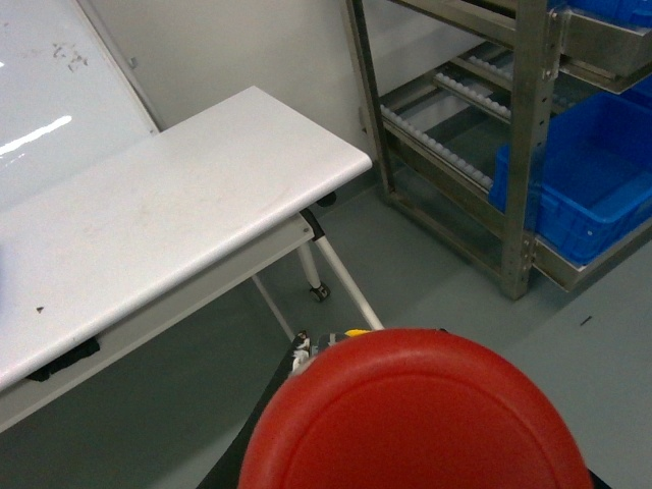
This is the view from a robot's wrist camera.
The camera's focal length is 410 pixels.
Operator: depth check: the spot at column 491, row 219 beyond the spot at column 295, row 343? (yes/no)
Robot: yes
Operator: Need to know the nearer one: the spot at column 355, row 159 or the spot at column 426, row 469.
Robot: spot at column 426, row 469
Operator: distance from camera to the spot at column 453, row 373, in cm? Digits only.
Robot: 6.0
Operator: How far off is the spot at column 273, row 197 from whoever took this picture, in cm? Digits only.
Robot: 63.9
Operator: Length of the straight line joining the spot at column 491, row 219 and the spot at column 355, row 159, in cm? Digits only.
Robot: 65.7
